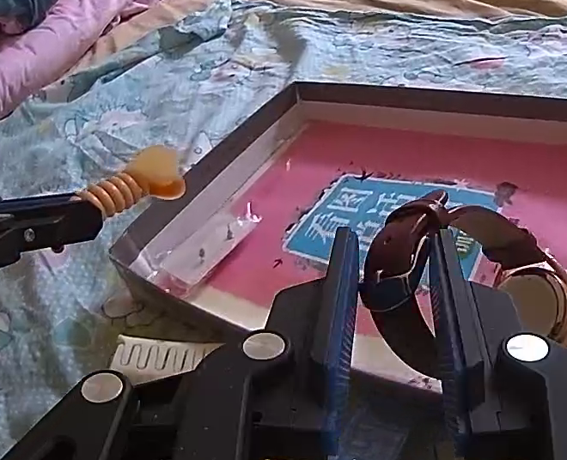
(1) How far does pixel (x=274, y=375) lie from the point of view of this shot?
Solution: Approx. 8.0 centimetres
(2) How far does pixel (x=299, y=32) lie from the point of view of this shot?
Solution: Approx. 60.8 centimetres
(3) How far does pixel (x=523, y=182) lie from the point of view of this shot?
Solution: Approx. 31.6 centimetres
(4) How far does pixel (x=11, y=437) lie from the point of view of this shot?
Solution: Approx. 27.8 centimetres
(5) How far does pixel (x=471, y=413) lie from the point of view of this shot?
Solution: Approx. 6.9 centimetres
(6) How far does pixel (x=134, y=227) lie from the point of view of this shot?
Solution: Approx. 34.8 centimetres
